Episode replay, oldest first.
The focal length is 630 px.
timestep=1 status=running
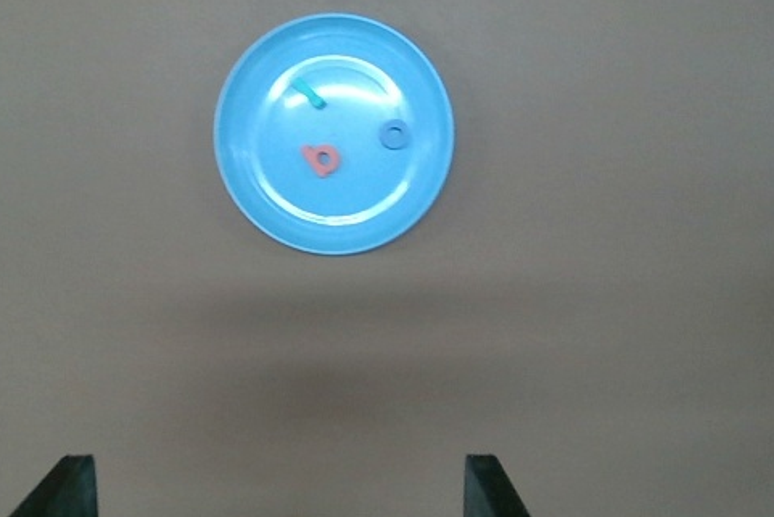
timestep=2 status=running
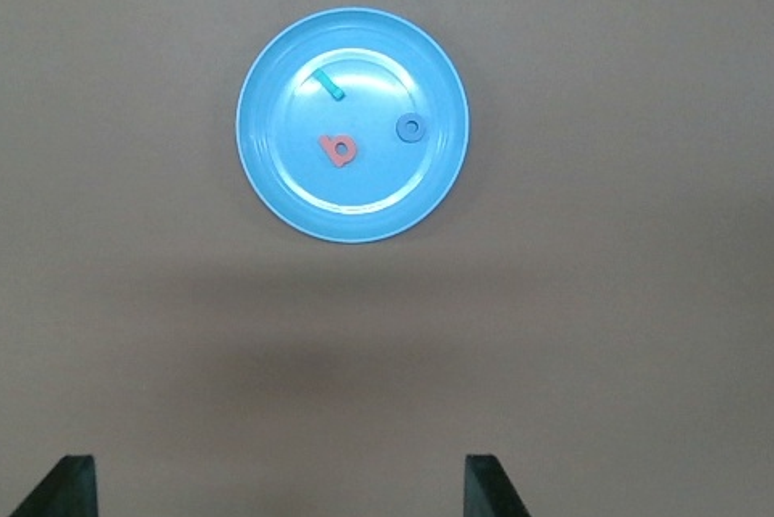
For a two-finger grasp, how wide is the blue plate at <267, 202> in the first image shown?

19.8 cm

